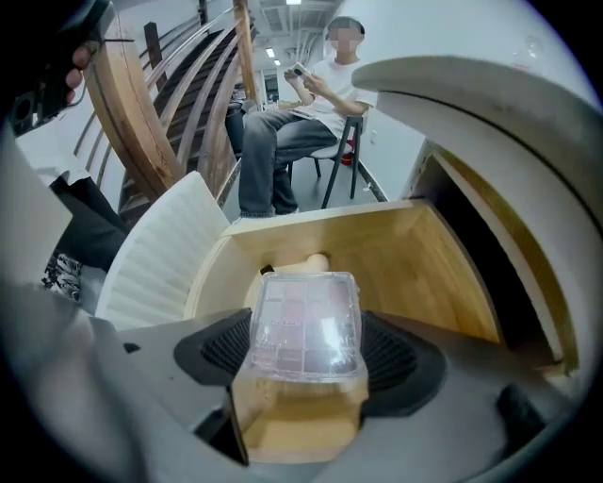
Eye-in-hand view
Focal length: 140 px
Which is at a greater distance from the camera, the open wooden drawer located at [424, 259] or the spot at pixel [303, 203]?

spot at pixel [303, 203]

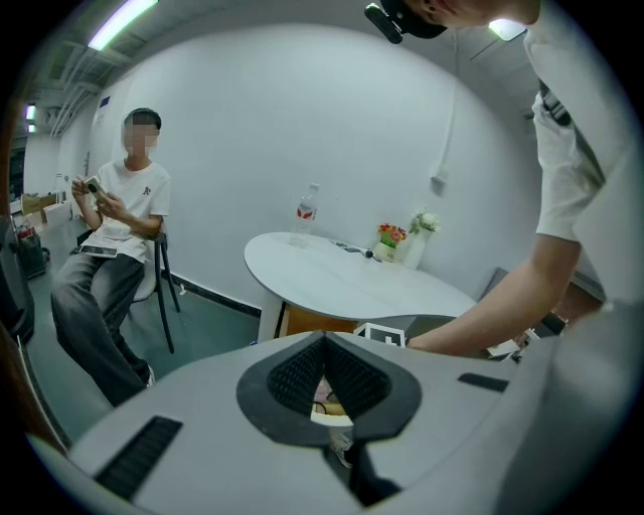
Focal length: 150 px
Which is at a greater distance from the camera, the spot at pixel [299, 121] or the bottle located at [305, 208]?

spot at pixel [299, 121]

